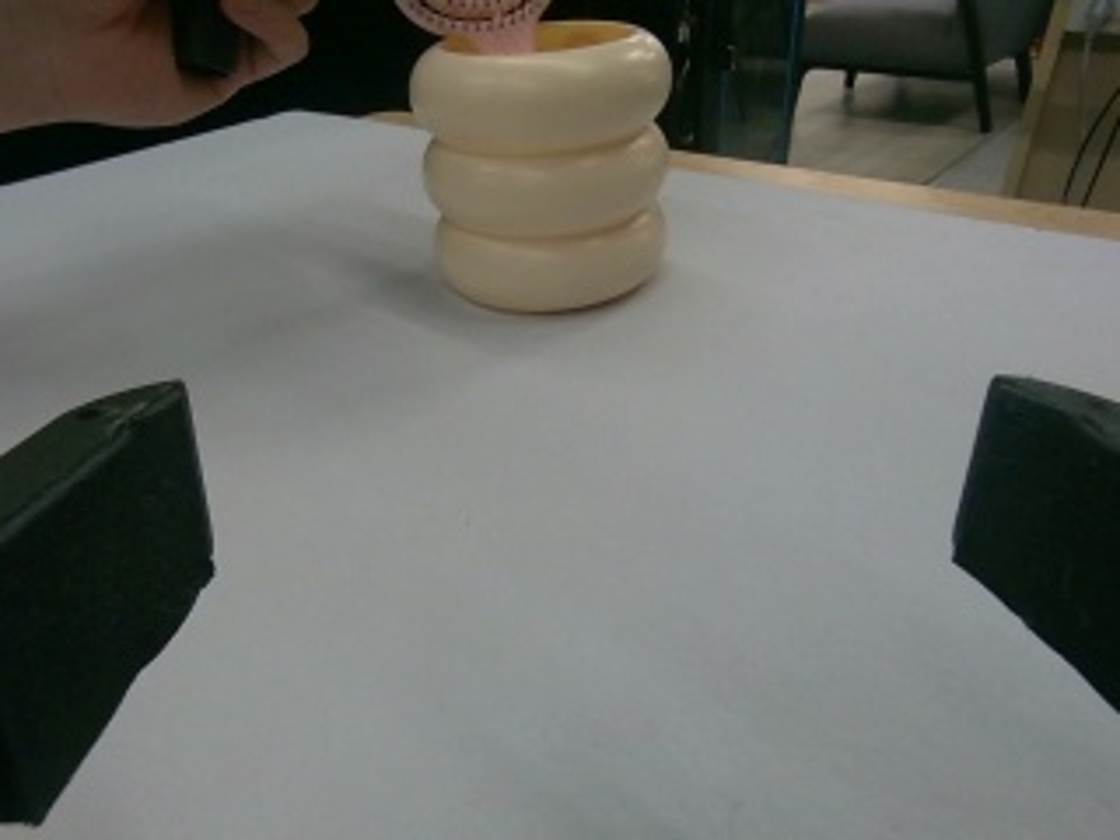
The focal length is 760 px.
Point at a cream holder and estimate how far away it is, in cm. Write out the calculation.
Position in the image: (540, 166)
Endpoints: (425, 168), (666, 168)
Size in pixels = 666 - 425 = 241 px
Actual size ≈ 9.6 cm
Distance = focal length · actual size / size in pixels = 760 · 9.6 / 241 = 30.3 cm
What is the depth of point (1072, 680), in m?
0.158
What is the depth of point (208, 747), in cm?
16.1
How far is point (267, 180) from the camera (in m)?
0.516
